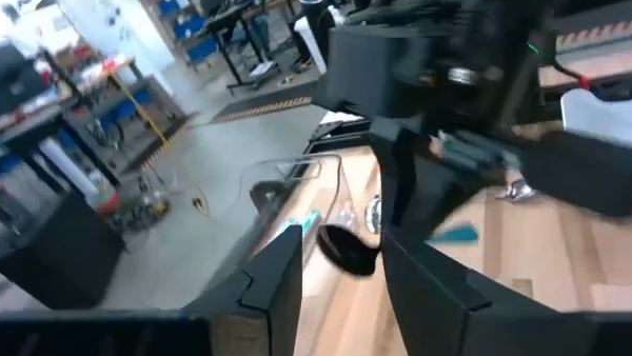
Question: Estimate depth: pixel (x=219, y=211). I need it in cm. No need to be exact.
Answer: 246 centimetres

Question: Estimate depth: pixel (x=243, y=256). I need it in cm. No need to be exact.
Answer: 51 centimetres

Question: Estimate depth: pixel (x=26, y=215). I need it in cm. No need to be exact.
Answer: 216 centimetres

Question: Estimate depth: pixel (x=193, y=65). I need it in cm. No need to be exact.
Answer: 556 centimetres

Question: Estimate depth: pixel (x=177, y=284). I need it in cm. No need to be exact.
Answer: 196 centimetres

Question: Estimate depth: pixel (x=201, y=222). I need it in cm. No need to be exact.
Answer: 243 centimetres

